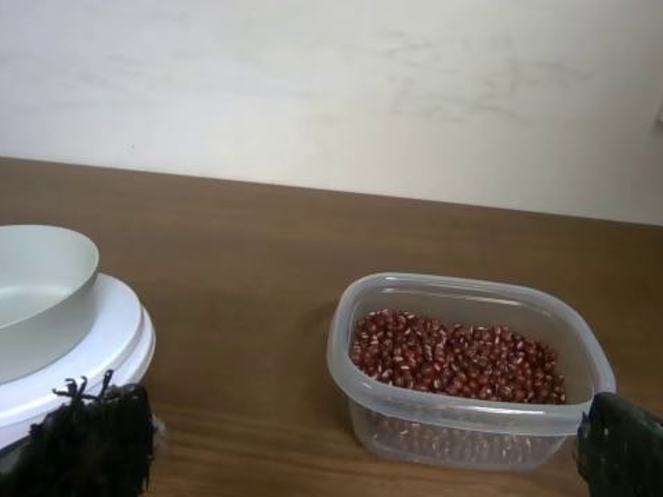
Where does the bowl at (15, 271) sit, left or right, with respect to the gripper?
left
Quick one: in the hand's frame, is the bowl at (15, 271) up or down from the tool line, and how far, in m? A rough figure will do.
down: 0.07 metres
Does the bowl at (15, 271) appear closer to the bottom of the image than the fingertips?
no
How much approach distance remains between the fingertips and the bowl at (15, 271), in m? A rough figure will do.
0.20 metres
